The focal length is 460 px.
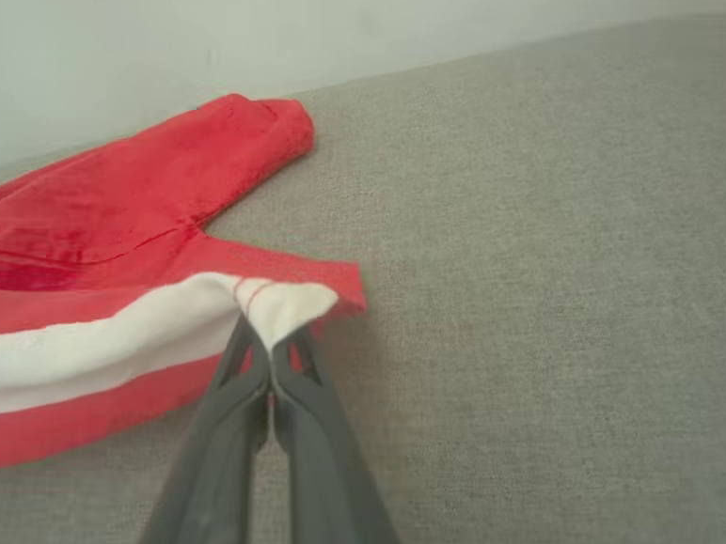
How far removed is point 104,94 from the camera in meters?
0.54

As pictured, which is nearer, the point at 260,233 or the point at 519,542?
the point at 519,542

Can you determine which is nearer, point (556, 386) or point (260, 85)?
point (556, 386)

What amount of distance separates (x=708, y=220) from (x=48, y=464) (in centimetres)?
32.1

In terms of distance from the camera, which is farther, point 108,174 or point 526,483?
point 108,174

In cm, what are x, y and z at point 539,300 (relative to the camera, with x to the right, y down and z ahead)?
(7.4, 1.2, 20.8)

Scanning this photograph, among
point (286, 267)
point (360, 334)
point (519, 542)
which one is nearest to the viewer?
point (519, 542)

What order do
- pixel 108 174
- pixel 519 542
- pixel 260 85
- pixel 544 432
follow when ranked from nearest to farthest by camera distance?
pixel 519 542
pixel 544 432
pixel 108 174
pixel 260 85

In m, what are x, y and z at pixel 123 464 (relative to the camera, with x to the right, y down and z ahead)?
(-0.105, 0.085, 0.184)

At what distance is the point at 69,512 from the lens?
0.17 meters

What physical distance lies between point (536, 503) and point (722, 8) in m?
0.55

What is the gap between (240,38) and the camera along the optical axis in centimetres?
50.6

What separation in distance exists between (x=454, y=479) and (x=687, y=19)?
390 mm

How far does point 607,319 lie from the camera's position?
0.20 metres

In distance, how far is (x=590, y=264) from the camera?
0.22 m

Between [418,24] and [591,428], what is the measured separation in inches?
17.87

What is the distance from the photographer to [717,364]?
18.1 cm

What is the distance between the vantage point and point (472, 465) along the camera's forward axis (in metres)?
0.17

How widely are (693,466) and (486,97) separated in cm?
24.7

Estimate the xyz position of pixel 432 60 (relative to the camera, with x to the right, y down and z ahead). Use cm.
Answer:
(7.2, -22.8, 52.7)

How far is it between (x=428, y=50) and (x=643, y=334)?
42.1 cm

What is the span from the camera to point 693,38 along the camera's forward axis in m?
0.35

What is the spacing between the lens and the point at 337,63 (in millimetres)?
527
